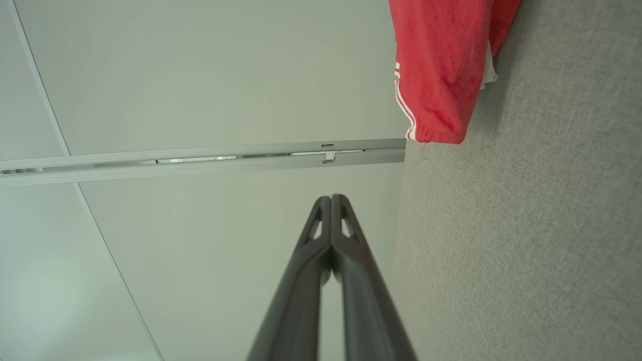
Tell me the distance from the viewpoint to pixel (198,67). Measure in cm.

The estimated depth of pixel (198,67) from the camera is 41.6 cm.

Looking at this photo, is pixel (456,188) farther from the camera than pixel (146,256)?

nope

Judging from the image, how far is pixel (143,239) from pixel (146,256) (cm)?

Between pixel (143,239) and pixel (146,256), the distance is 5.6 cm.

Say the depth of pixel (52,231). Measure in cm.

The camera sees pixel (52,231) at a depth of 55.9 cm.

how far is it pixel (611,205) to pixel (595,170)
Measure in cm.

The Euclidean distance from pixel (611,205) to pixel (595,170) measures 1.6 cm.

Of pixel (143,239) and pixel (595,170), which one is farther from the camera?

Seen from the camera, of pixel (595,170) and pixel (143,239) the further one is pixel (143,239).

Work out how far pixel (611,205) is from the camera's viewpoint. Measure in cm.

The depth of pixel (611,205) is 11.2 cm.

